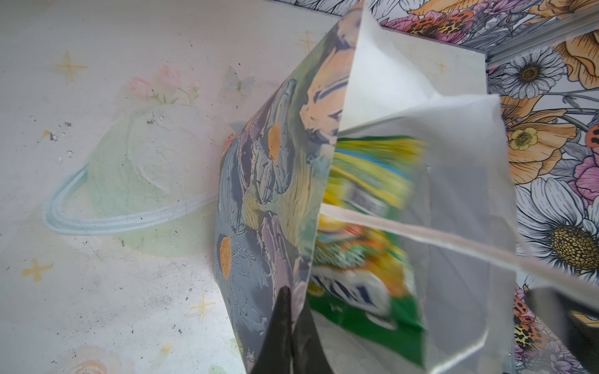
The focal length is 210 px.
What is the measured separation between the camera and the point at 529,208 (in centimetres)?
62.2

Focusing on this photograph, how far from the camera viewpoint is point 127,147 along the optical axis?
0.261 m

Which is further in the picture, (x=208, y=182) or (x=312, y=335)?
(x=208, y=182)

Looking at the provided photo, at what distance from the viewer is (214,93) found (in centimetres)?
29.9

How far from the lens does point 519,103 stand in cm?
62.1

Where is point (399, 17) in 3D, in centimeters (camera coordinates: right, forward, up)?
(22.1, 43.7, 32.1)

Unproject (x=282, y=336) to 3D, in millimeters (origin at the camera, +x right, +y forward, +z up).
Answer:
(-4, 67, -46)

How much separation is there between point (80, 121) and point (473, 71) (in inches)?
31.31

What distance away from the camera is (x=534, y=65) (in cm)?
59.3

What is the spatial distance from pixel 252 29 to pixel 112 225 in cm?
31.8

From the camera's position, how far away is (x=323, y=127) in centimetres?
7.4

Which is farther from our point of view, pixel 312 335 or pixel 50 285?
pixel 50 285

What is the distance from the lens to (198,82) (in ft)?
0.956

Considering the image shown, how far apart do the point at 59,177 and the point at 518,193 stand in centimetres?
103.4

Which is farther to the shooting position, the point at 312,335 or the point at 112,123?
the point at 112,123

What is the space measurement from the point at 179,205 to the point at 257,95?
18.8 centimetres

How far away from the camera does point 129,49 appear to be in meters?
0.261
